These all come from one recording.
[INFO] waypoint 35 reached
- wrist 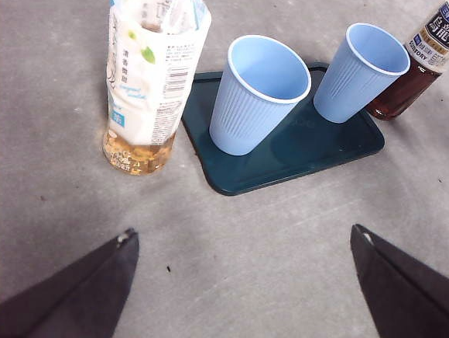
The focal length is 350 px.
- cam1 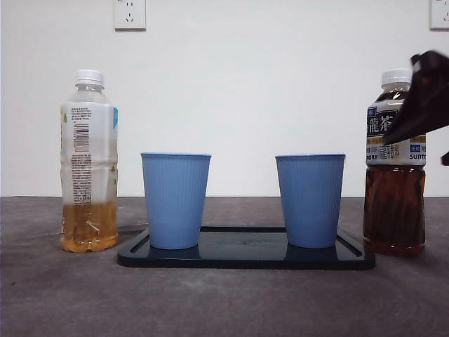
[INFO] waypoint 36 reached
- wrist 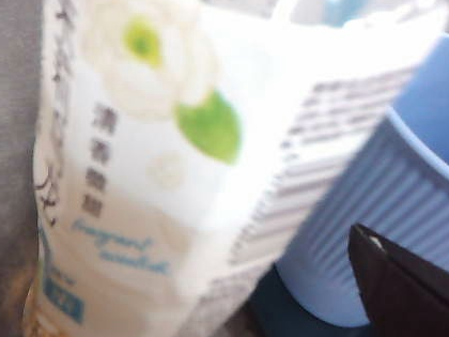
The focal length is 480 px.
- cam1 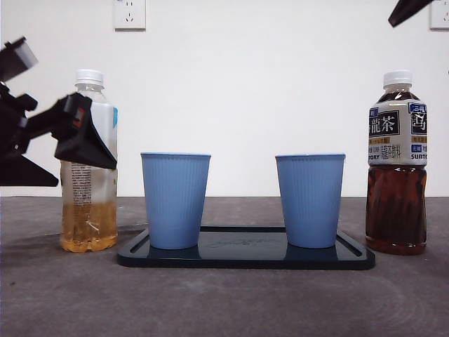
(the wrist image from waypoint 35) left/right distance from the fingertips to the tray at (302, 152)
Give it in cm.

6.8cm right

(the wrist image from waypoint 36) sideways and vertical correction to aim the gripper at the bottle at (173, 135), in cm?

0.1cm left, 4.5cm up

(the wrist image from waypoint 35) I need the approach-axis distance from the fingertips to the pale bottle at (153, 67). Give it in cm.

approx. 12.9cm

